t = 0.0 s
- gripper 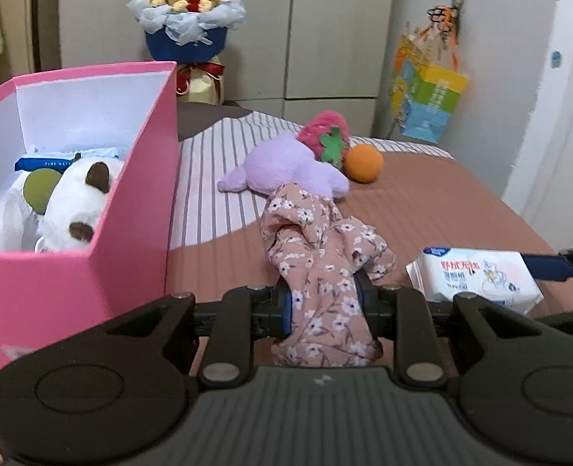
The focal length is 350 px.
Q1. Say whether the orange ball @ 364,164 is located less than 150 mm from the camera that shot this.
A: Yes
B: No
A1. B

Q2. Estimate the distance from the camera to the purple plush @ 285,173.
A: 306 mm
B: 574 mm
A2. A

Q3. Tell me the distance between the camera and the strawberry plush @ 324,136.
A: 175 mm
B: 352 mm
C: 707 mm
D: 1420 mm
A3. B

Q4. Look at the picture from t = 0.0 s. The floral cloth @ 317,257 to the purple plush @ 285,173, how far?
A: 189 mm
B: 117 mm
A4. A

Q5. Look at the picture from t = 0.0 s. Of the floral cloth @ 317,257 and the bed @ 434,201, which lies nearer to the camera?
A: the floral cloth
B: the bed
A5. A

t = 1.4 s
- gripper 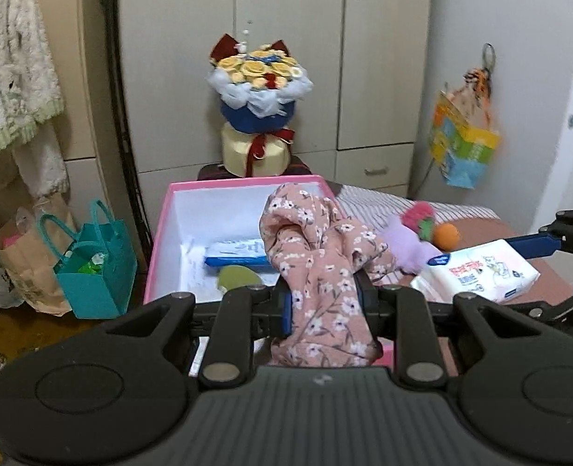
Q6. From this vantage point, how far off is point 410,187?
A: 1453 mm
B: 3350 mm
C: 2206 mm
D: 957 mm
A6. A

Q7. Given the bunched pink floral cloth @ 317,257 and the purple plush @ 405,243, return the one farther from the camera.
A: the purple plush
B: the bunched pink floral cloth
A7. A

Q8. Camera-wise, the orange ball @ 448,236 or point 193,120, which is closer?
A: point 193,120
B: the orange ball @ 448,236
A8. B

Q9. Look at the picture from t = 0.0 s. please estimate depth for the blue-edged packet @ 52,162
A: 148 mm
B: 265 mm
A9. B

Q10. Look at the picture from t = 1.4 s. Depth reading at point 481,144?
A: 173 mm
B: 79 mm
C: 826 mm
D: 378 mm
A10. C

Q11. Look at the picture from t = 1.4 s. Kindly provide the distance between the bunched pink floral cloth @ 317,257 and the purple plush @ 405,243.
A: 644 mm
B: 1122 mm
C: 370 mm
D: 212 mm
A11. C

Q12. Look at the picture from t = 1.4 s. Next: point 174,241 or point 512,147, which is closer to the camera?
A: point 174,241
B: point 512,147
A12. A

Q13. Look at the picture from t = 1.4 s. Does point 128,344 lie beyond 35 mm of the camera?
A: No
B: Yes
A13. B

